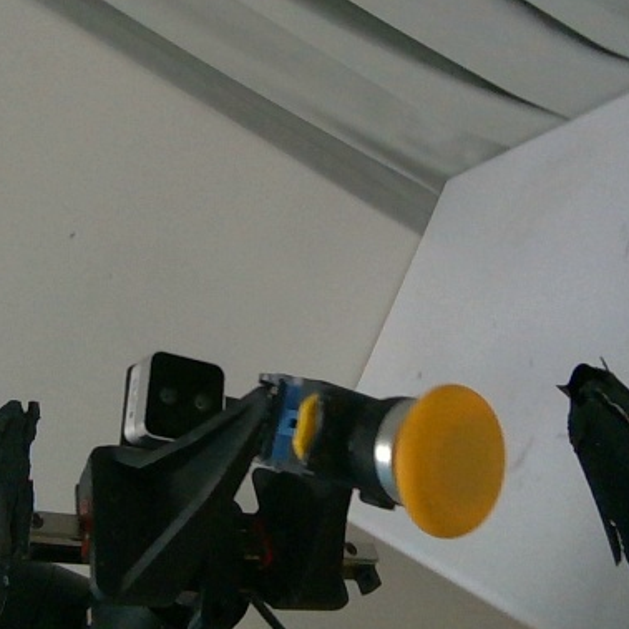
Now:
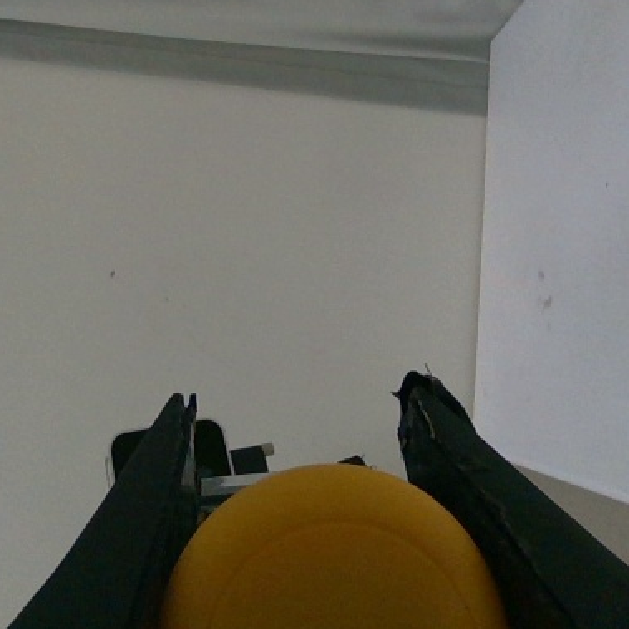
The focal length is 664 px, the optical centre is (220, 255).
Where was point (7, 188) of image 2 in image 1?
[10, 125]
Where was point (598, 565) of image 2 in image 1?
on the gripper
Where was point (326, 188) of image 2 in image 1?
[276, 240]
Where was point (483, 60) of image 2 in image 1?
[436, 192]
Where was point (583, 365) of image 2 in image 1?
hidden
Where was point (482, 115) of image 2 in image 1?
[419, 233]
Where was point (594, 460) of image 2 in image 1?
[408, 526]
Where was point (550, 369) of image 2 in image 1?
hidden
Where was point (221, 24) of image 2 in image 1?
[250, 72]
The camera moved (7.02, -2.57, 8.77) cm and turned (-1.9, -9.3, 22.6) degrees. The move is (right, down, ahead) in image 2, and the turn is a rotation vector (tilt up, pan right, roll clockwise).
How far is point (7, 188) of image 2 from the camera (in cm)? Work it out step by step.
In image 1: (10, 125)
Lens distortion: small
With the camera's turn undone = (10, 125) rotated by (1.9, 9.3, -22.6) degrees = (84, 176)
Parallax in x = 84 - 7 = 77 px
Pixels from centre = 84 - 220 = -136 px
Depth = (focal length * move right - pixels from centre * move ahead) / parallax = (664 * 7.02 - (-136) * 8.77) / 77 = (4661.28 - (-1192.72)) / 77 = 5854 / 77 = 76.0 cm
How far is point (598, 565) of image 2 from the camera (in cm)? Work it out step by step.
In image 1: it moves with the camera, so can't triangulate
Depth ≈ 6.4 cm
